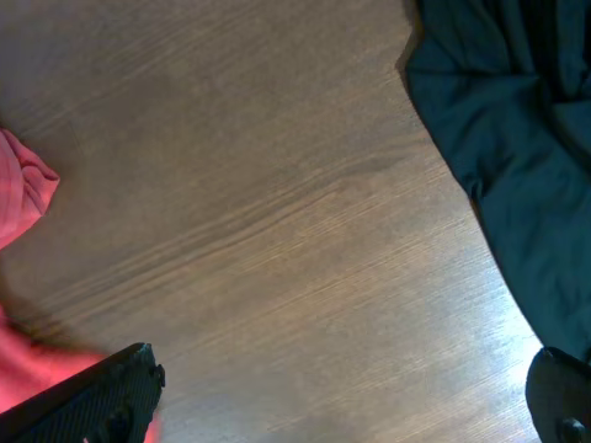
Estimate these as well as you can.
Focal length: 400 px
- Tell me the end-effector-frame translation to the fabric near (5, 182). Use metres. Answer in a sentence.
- The TCP reaches the fabric near (5, 182) after a tool-frame translation of 0.293 metres to the left, 0.041 metres down and 0.250 metres forward.
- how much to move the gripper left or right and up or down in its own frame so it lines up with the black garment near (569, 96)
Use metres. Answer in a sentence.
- The alignment correction needed for the black garment near (569, 96) in gripper coordinates is 0.178 metres to the right and 0.030 metres up.
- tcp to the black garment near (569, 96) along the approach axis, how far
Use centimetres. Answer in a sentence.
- Projected onto the approach axis, the distance from the fingertips to the black garment near (569, 96) comes to 25.6 centimetres.
